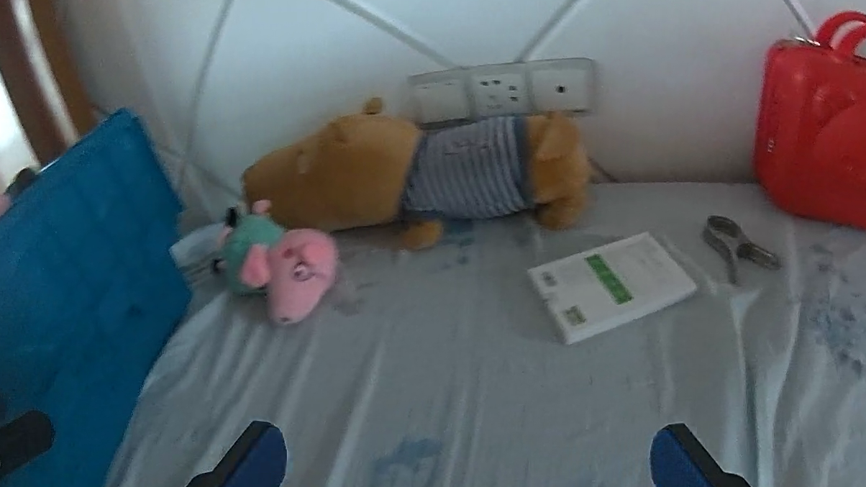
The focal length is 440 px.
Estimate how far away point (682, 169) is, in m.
0.61
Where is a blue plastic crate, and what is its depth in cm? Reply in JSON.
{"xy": [96, 329], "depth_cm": 35.2}
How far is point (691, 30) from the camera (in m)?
0.47
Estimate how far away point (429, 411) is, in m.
0.39
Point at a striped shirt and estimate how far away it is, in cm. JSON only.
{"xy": [468, 173], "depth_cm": 51.5}
